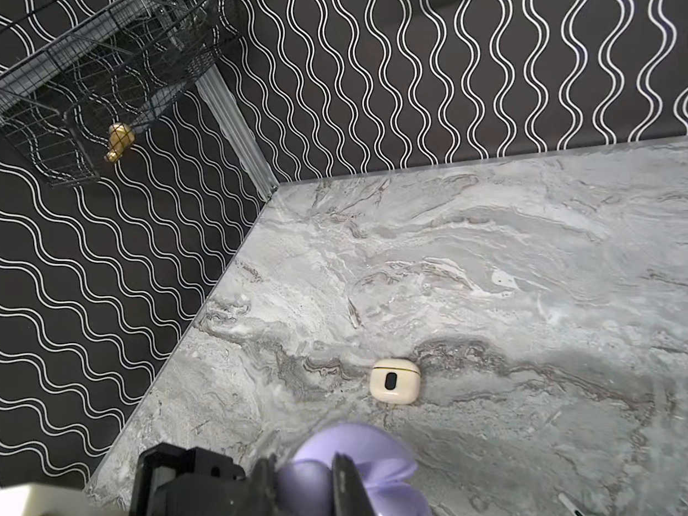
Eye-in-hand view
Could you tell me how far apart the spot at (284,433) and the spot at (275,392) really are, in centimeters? 5.4
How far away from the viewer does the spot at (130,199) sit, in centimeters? 58.0
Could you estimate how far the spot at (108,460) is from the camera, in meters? 0.480
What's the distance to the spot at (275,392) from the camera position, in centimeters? 46.5
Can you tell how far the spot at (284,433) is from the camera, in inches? 16.7
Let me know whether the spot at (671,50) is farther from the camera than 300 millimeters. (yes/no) yes
